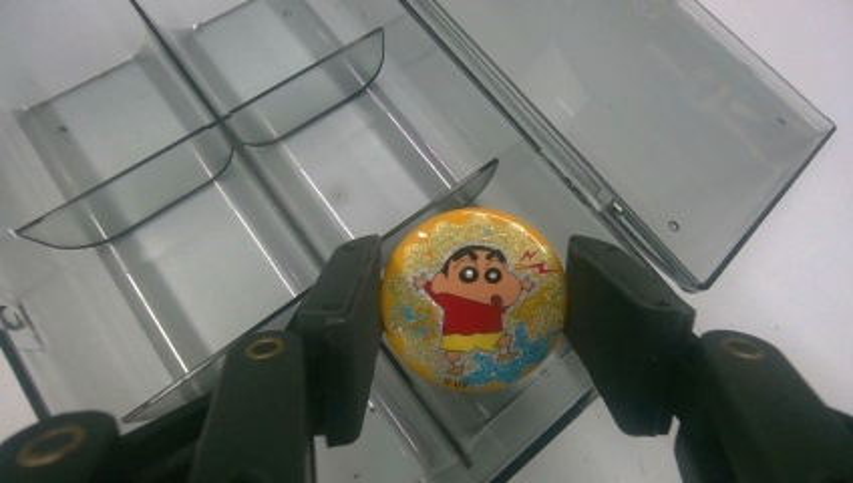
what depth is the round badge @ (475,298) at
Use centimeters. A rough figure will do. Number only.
8
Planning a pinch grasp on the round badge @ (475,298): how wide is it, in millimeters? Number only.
36
